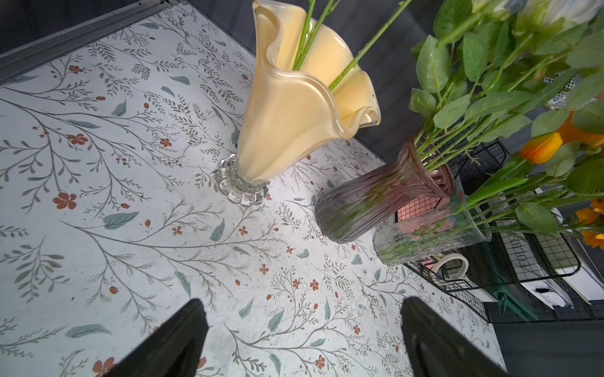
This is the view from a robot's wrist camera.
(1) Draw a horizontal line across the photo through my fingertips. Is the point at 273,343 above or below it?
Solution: below
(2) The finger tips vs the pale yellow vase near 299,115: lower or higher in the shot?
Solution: lower
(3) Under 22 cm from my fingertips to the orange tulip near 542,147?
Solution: no
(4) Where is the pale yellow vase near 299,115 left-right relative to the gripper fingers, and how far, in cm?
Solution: left 0.2
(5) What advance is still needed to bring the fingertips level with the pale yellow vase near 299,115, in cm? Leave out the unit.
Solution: 13.3
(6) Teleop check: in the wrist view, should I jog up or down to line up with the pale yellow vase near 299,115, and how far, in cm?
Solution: up 5.7
